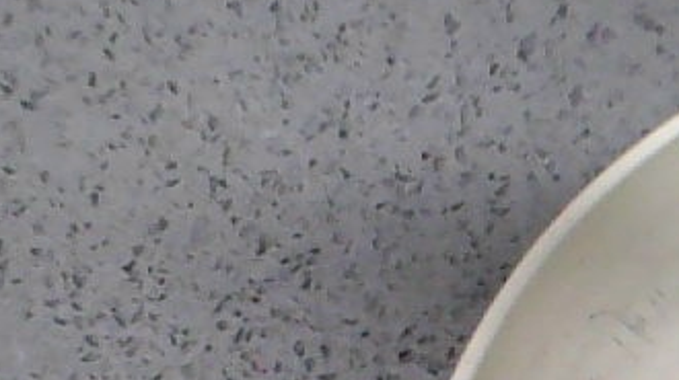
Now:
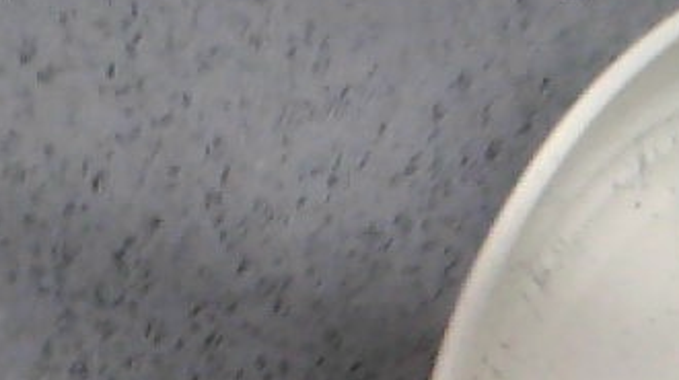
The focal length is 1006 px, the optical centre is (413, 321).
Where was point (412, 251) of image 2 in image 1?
[446, 187]
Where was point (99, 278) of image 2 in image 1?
[114, 297]
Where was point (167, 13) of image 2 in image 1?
[140, 4]
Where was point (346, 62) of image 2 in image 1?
[336, 0]
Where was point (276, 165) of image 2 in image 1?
[279, 131]
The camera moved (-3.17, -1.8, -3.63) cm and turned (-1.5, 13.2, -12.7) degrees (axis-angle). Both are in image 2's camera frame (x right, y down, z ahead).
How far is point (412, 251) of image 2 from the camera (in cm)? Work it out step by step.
Match in image 1: (446, 187)
Lens distortion: small
Without the rotation = (446, 187) rotated by (1.5, -13.2, 12.7) degrees = (246, 143)
Shift in x = 246 - 412 = -166 px
Pixels from centre = 246 - 413 = -167 px
Depth = (focal length * move right - pixels from centre * move ahead) / shift = (1006 * (-3.17) - (-167) * (-3.63)) / (-166) = (-3189.02 - 606.21) / (-166) = -3795.23 / (-166) = 22.9 cm
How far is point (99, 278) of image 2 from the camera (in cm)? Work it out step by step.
Match in image 1: (114, 297)
Lens distortion: small
Without the rotation = (114, 297) rotated by (1.5, -13.2, 12.7) degrees = (-143, 167)
Shift in x = -143 - 99 = -242 px
Pixels from centre = -143 - 413 = -556 px
Depth = (focal length * move right - pixels from centre * move ahead) / shift = (1006 * (-3.17) - (-556) * (-3.63)) / (-242) = (-3189.02 - 2018.28) / (-242) = -5207.3 / (-242) = 21.5 cm
